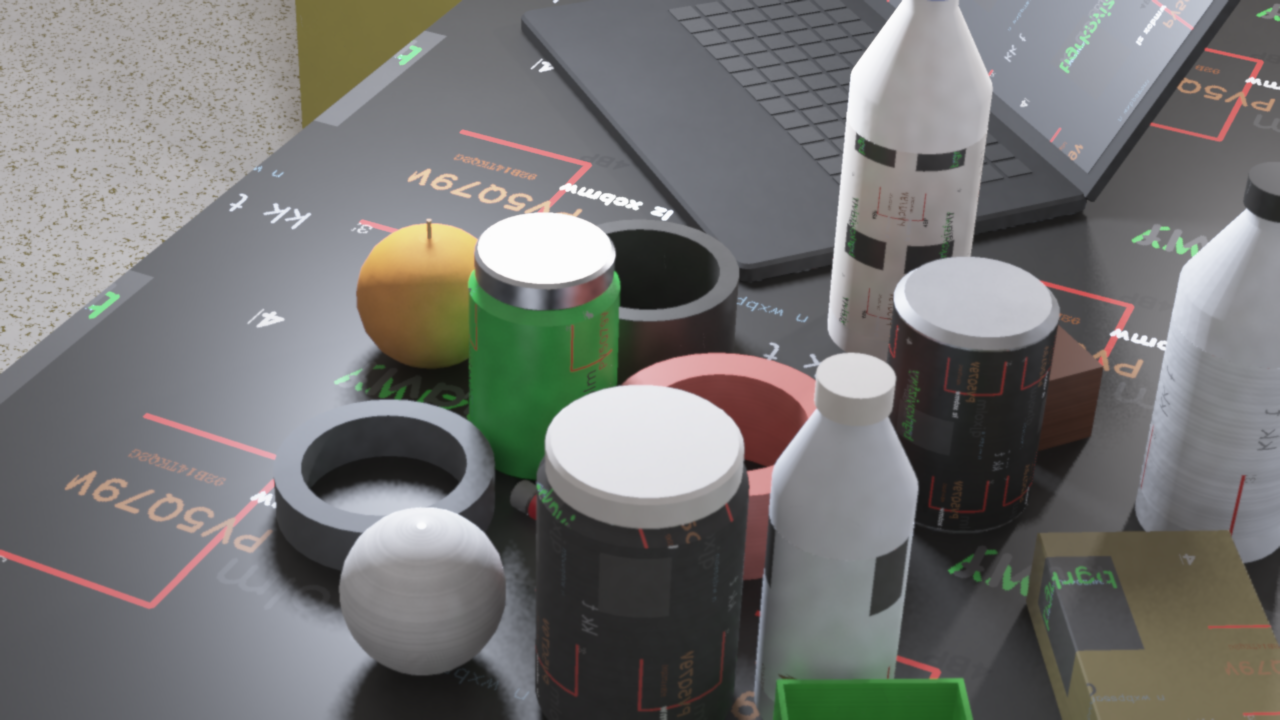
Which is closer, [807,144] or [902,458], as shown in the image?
[902,458]

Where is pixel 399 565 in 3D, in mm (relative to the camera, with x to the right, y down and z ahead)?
(-98, 83, 936)

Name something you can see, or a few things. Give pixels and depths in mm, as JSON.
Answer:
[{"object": "can", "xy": [971, 387], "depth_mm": 1015}, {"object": "jar", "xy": [538, 330], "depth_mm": 1033}]

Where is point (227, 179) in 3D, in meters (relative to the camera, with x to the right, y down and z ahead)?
(-0.486, -0.213, 2.716)

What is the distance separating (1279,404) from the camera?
100.5cm

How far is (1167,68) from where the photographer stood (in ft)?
4.220

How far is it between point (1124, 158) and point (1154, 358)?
157 millimetres

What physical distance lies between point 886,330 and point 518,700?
0.310 m

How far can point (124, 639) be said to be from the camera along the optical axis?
0.989 meters

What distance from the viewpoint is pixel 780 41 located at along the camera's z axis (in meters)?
1.448

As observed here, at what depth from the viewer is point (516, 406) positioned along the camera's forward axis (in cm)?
105.9

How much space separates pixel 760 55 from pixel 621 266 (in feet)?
0.931

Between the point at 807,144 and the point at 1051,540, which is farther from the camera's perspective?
the point at 807,144

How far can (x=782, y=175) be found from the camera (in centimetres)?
131.1

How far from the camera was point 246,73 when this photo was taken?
9.633ft

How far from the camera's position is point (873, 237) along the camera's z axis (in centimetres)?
114.1

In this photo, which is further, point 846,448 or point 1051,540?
point 1051,540

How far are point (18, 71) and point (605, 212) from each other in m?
1.820
